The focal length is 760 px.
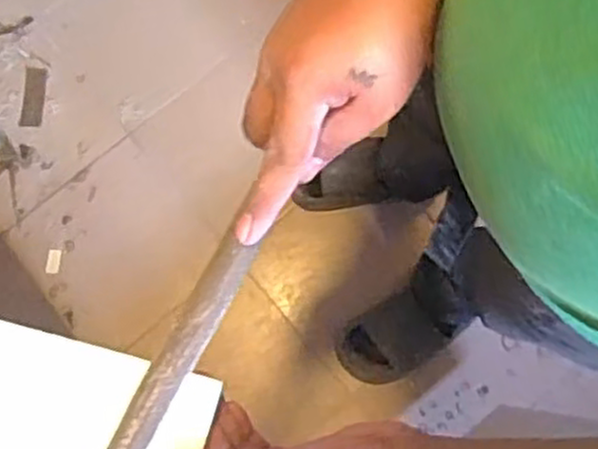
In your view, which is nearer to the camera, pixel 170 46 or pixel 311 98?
pixel 311 98

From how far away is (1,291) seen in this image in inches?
50.81

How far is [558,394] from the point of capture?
1258mm

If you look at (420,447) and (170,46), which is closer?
(420,447)

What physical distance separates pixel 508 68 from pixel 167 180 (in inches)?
44.94

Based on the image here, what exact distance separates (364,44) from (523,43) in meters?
0.092

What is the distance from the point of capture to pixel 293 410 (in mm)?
1297

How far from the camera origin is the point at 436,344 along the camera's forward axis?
4.189 ft

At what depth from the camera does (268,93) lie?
0.393m

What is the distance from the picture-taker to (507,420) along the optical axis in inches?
44.88

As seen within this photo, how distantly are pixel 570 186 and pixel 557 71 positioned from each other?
0.043 m

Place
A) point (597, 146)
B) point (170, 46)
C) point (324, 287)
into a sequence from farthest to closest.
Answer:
1. point (170, 46)
2. point (324, 287)
3. point (597, 146)

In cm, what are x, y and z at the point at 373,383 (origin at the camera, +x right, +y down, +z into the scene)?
(12.0, 25.6, 127.8)

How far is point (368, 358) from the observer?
1.273 m

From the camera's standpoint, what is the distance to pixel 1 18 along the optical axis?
4.627 ft

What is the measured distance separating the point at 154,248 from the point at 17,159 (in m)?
0.298

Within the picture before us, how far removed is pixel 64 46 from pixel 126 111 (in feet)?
0.608

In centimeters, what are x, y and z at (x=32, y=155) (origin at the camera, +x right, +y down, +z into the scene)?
(-48.7, -12.8, 136.5)

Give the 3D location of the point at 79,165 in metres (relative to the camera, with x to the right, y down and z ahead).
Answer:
(-0.402, -0.109, 1.369)

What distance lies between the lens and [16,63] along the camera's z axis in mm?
1394

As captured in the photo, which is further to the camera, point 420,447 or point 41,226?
point 41,226

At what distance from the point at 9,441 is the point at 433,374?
3.188 ft

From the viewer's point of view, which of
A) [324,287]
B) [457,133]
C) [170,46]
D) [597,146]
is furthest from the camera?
[170,46]
